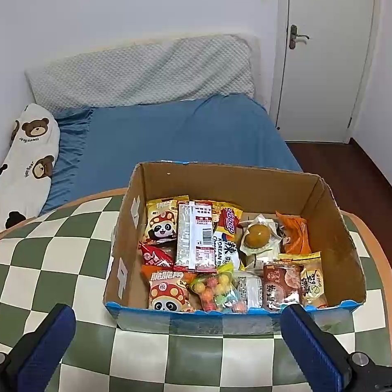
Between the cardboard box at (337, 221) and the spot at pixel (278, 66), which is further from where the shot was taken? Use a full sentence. When the spot at pixel (278, 66) and the cardboard box at (337, 221) are compared by camera distance, the farther is the spot at pixel (278, 66).
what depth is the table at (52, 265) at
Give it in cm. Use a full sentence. The table at (52, 265) is at a depth of 37 cm.
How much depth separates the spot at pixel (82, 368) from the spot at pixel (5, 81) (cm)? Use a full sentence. The distance from the camera to the spot at pixel (5, 81) exceeds that to the spot at pixel (82, 368) by 90 cm.
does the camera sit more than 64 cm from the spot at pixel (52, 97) Yes.
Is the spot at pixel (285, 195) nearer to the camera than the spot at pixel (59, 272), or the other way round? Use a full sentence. Of the spot at pixel (59, 272) and the spot at pixel (285, 195), the camera is closer to the spot at pixel (59, 272).
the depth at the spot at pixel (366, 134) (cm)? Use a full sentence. The camera is separated from the spot at pixel (366, 134) by 194 cm.
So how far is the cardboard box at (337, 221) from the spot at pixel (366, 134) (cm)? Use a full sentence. Taking depth into account, the cardboard box at (337, 221) and the spot at pixel (366, 134) are 216 cm apart.
